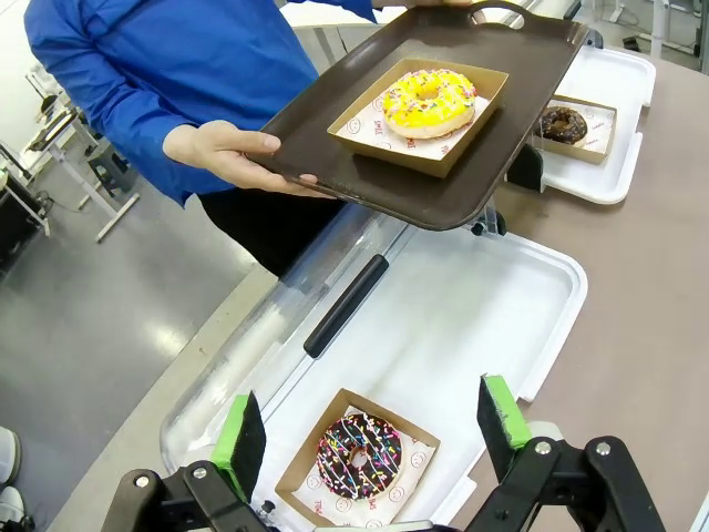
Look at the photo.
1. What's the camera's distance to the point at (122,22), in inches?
15.8 inches.
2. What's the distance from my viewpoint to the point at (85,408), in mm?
1798 millimeters.
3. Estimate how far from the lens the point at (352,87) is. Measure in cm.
45.9 centimeters.
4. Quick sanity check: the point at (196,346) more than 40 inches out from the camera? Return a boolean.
True
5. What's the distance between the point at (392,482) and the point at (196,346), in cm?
162.8 centimeters.
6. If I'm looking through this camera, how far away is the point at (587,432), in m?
0.349 meters.
